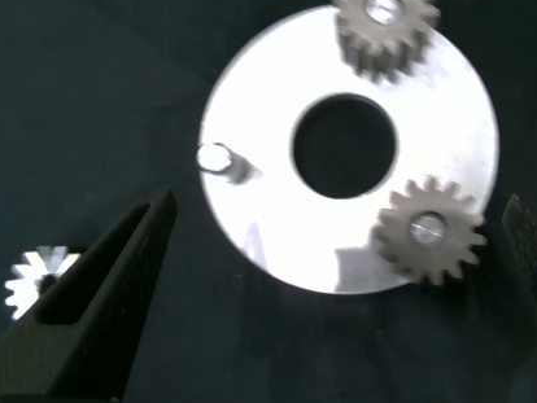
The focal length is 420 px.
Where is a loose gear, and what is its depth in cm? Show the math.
Pixel: (35, 281)
Edges: (5, 301), (60, 246)
Span in the image = sqrt((60 - 5)^2 + (301 - 246)^2) = 78 px
Physical span: about 3.7 cm
Depth = focal length * physical span / span in the image = 420 * 3.7 / 78 = 19.9 cm
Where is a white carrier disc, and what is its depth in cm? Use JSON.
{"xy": [267, 101], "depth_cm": 20.3}
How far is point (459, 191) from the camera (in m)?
0.188
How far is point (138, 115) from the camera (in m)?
0.220
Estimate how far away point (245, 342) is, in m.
0.205
